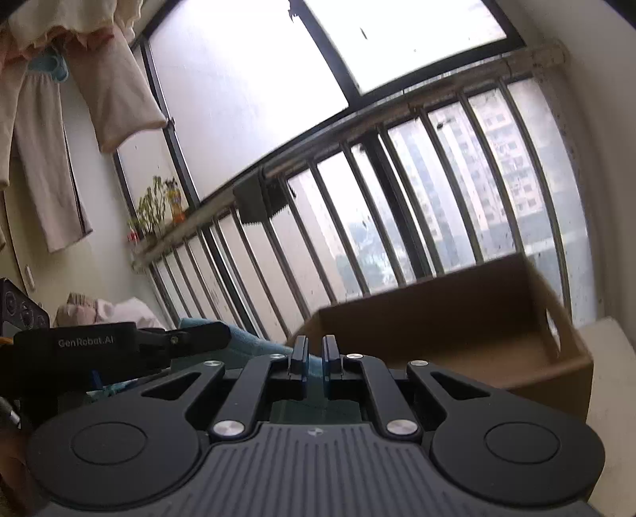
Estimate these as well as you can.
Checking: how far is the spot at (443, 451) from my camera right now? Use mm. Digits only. 47
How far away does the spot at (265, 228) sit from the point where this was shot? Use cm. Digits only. 92.5
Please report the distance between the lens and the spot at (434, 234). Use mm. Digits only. 724
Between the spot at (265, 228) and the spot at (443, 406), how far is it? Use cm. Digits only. 90.4
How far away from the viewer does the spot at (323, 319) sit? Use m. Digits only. 0.517
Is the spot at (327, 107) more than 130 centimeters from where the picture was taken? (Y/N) N.
